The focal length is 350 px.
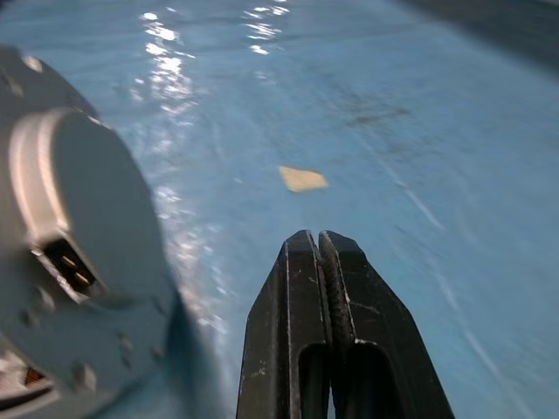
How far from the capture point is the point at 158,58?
36.7 centimetres

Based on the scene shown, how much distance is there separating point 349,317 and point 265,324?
0.016m

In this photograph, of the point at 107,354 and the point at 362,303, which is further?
the point at 107,354

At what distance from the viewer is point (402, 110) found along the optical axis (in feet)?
0.963

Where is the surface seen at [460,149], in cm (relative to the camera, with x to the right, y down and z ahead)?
(13.4, -4.6, 25.3)

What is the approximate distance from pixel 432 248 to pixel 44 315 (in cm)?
17.8

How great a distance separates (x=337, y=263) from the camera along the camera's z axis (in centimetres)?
7.7

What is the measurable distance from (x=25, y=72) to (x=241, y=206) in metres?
0.130

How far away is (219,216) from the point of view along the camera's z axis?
0.205 meters

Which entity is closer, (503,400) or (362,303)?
(362,303)

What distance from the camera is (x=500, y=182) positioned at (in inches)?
8.95

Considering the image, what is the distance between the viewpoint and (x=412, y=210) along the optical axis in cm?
20.8

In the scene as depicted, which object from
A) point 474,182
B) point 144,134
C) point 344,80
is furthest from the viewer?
point 344,80

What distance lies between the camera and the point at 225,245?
0.191 meters

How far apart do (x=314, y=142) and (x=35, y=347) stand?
0.217m

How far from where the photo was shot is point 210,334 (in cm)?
15.6

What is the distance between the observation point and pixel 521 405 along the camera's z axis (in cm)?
13.6

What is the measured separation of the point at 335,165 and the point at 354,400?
0.620 feet

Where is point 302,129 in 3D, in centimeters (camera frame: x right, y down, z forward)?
(1.9, -6.4, 27.1)

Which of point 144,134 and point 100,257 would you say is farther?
point 144,134

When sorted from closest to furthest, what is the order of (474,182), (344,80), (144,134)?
(474,182)
(144,134)
(344,80)

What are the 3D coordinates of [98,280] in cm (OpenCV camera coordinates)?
(-4.5, 1.7, 8.4)

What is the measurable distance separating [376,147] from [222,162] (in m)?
0.114
